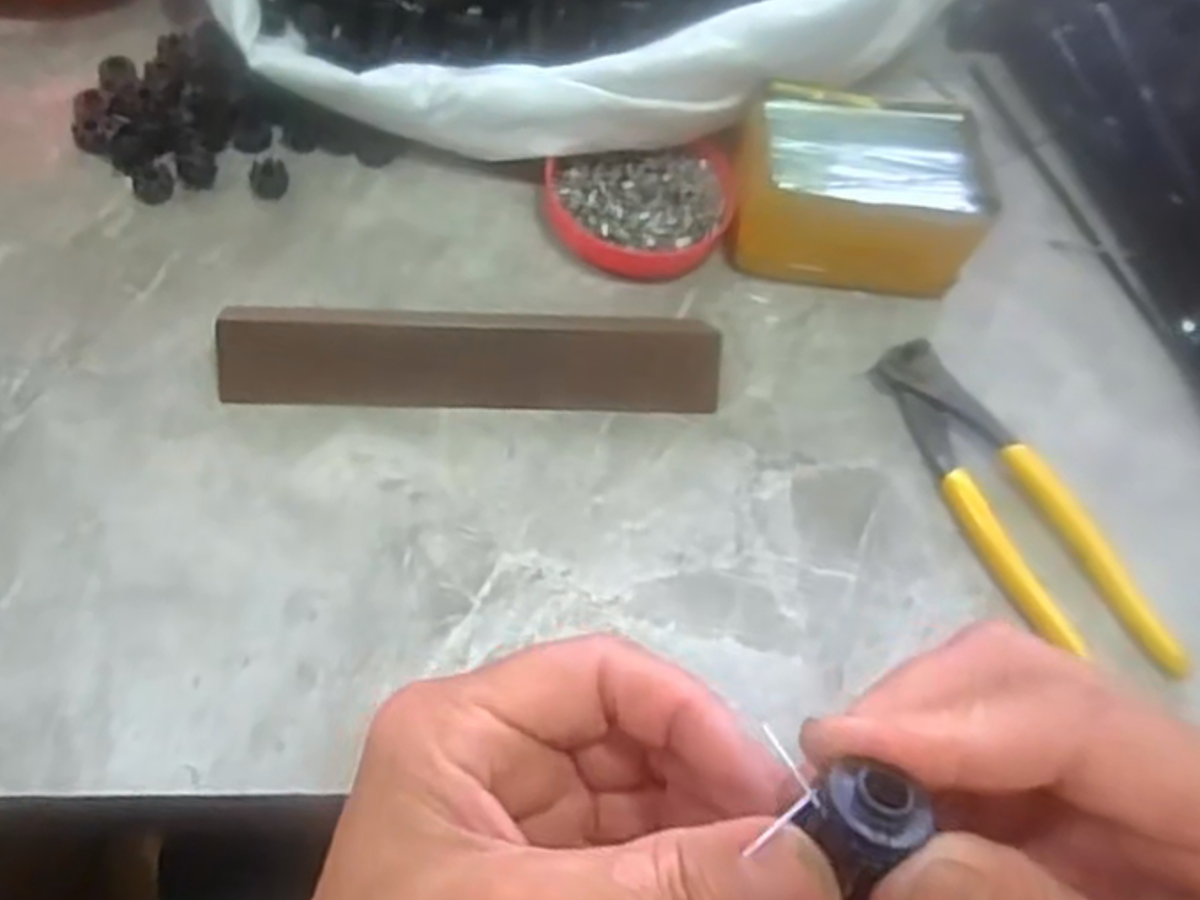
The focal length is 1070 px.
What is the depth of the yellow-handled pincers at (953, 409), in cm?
45.3
